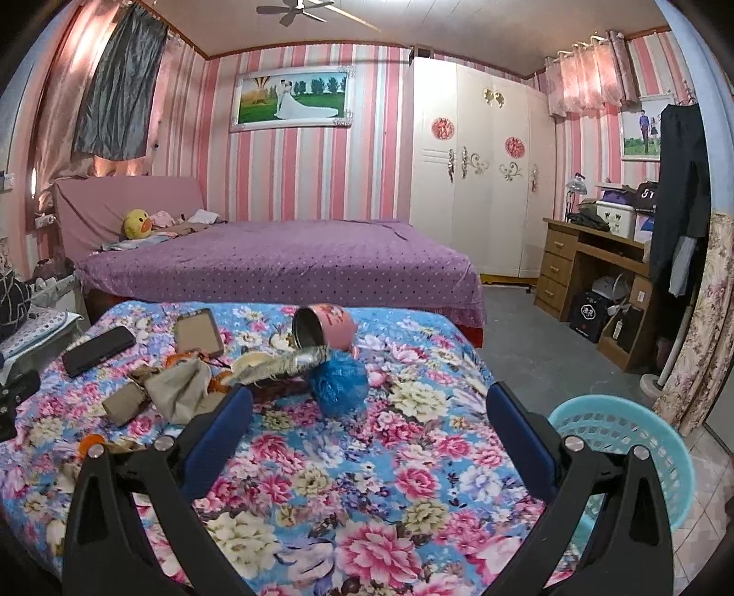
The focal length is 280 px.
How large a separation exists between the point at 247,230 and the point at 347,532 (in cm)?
199.3

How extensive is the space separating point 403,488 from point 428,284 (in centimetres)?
93.4

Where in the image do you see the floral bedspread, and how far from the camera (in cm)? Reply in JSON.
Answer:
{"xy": [320, 458], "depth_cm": 23.1}

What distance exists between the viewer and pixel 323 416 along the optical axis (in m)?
0.283

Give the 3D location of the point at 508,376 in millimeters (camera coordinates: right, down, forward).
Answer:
(665, 356, 1185)

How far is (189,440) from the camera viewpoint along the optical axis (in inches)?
2.56

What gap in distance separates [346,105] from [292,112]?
575mm

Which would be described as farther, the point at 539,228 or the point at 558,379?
the point at 539,228

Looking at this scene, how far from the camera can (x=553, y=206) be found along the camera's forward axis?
239.3 cm

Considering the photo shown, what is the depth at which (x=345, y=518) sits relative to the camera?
0.171 meters

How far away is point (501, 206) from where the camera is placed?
2.363m

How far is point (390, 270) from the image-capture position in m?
1.063

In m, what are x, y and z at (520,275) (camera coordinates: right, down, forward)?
(1.562, -0.260, 2.587)

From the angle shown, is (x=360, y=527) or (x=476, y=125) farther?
(x=476, y=125)

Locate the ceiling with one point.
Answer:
[458,27]

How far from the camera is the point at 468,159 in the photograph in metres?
2.204

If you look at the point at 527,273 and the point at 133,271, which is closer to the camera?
the point at 133,271

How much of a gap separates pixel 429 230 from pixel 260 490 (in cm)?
243.1

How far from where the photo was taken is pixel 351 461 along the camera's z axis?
0.752 ft
